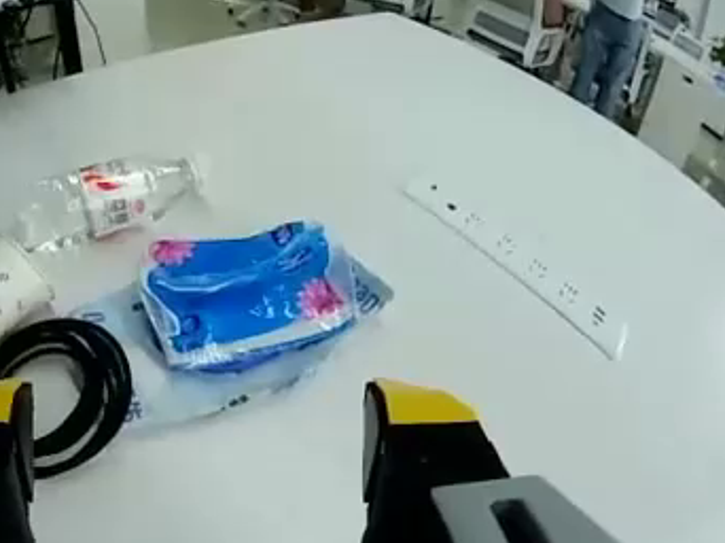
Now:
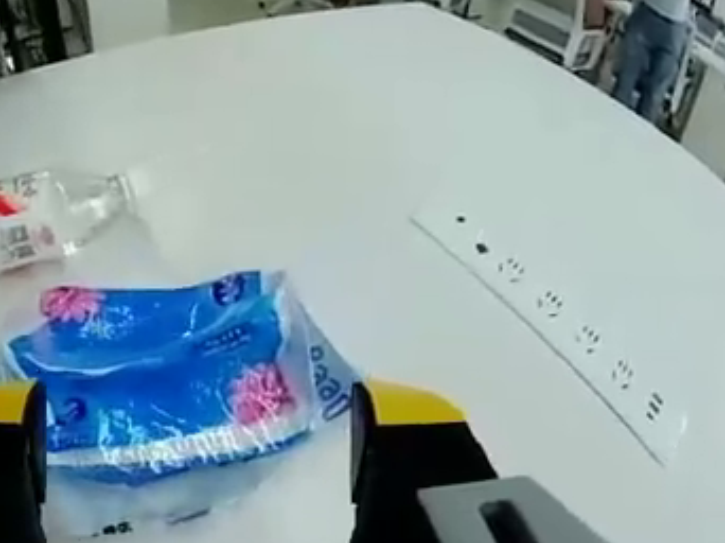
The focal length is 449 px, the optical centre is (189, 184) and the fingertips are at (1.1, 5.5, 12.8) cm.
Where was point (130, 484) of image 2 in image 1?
[237, 371]
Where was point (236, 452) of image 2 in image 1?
[309, 337]
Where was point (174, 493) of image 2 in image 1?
[270, 371]
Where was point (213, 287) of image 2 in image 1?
[270, 234]
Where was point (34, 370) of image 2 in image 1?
[167, 294]
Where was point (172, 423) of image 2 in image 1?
[265, 321]
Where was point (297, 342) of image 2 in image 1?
[340, 259]
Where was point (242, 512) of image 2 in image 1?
[318, 378]
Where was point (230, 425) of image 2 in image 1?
[302, 320]
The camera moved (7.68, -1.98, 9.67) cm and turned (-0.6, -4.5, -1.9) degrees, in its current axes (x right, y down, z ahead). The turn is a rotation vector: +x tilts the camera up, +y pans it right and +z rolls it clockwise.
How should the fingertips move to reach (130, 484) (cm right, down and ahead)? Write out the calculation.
Same point in image 1: (237, 371)
Lens distortion: too large to triangulate
Depth by eye: about 17.2 cm
Right of the camera: about -2.7 cm
Down from the camera: about 13.9 cm
Offset = (right, down, depth) - fingertips = (-2.7, 13.9, 17.2) - (1.1, 5.5, 12.8) = (-3.8, 8.4, 4.4) cm
Between the fingers? no
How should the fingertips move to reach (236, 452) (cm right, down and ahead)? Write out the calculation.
Same point in image 1: (309, 337)
Lens distortion: too large to triangulate
Depth by eye: about 17.8 cm
Right of the camera: about 2.2 cm
Down from the camera: about 12.3 cm
Offset = (right, down, depth) - fingertips = (2.2, 12.3, 17.8) - (1.1, 5.5, 12.8) = (1.1, 6.8, 5.0) cm
Between the fingers? no
